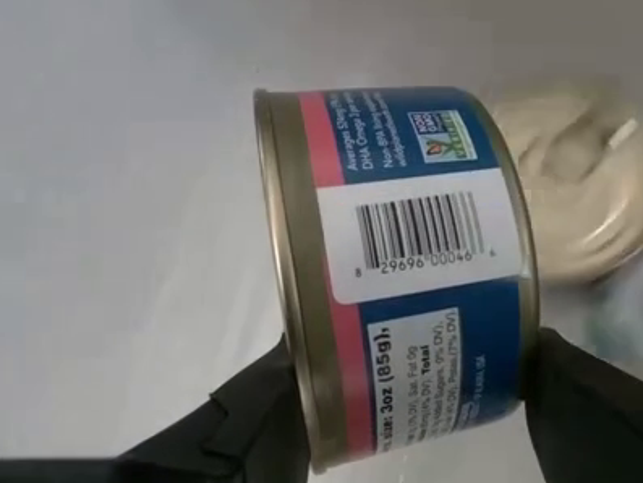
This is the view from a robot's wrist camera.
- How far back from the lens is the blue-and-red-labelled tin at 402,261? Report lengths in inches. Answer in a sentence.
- From the viewpoint of this photo, the blue-and-red-labelled tin at 402,261 is 3.1 inches away.
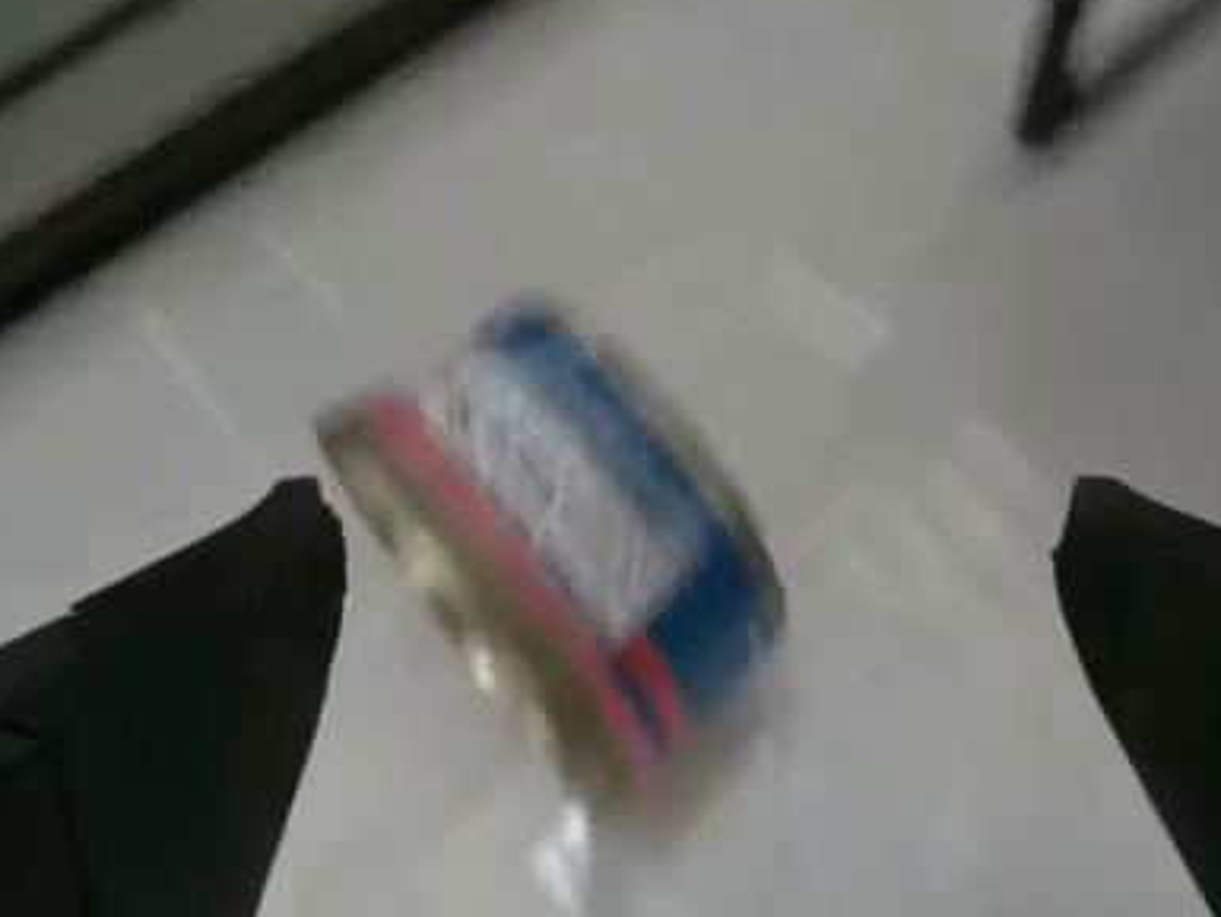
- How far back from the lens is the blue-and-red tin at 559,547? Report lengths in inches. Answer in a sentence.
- From the viewpoint of this photo, the blue-and-red tin at 559,547 is 5.4 inches away.
